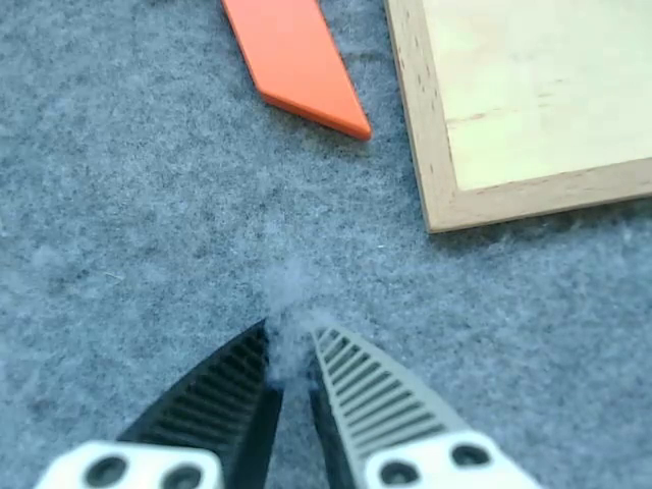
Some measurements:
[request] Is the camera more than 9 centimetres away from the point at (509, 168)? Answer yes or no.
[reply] Yes
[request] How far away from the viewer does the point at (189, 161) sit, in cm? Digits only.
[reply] 13.9
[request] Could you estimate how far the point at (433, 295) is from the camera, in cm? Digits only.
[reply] 12.7
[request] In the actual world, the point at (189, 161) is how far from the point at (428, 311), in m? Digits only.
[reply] 0.083
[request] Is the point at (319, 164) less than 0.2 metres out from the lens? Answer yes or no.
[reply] Yes
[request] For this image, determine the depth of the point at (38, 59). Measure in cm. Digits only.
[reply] 14.7
